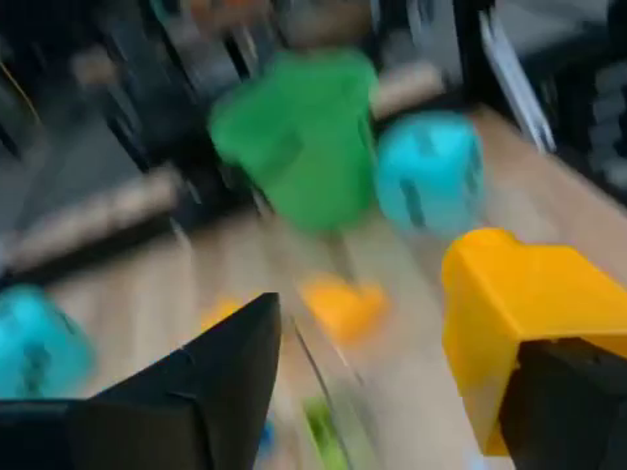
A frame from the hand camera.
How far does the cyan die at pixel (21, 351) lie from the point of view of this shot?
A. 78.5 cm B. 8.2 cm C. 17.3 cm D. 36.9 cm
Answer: D
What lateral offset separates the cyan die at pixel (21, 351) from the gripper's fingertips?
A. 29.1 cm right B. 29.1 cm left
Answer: B
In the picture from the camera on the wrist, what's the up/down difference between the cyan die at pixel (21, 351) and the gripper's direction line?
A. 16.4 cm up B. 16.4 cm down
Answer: B
